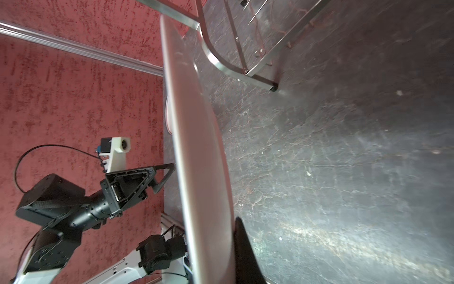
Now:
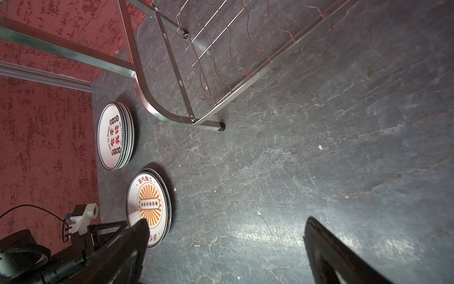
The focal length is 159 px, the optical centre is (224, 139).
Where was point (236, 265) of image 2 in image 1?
[278, 226]
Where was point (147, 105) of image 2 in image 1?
[208, 53]
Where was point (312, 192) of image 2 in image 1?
[381, 148]
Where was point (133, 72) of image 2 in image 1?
[198, 23]
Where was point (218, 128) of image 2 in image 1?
[271, 87]
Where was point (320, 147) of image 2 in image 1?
[399, 93]
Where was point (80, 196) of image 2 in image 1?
[151, 159]
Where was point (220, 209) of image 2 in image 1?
[266, 170]
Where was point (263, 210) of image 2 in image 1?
[314, 171]
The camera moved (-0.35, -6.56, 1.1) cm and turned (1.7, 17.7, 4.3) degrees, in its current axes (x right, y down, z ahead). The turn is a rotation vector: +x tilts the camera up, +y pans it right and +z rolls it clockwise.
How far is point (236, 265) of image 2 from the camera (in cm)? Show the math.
Match in image 1: (278, 226)
Lens distortion: small, but non-square pixels can throw off triangulation
Depth ≈ 29.6 cm
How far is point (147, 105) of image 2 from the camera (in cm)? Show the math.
Match in image 1: (208, 53)
Lens distortion: small, but non-square pixels can throw off triangulation
Depth ≈ 20.2 cm
